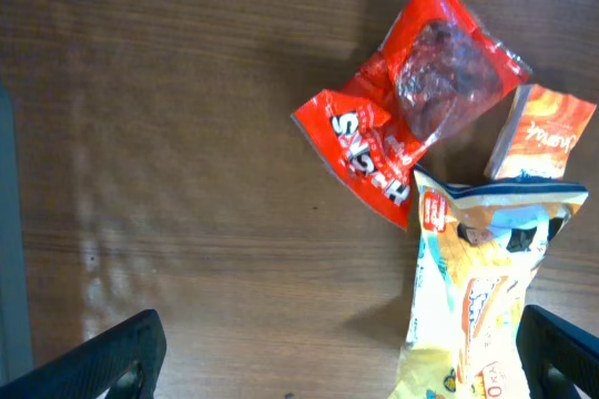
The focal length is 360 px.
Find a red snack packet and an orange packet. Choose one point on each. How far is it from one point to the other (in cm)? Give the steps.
Red snack packet: pixel (443, 71), depth ≈ 24.3 cm
Orange packet: pixel (548, 120), depth ≈ 25.7 cm
Offset in the image plane ≈ 8.5 cm
Depth offset = 25.7 − 24.3 = 1.4 cm
Distance = √(offset in the image plane² + depth offset²) = √(8.5² + 1.4²) = 8.6 cm
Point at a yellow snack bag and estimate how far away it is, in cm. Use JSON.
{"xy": [491, 223], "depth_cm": 24.8}
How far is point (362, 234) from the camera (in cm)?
30.1
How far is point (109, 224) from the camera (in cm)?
29.3
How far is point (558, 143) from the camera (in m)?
0.261
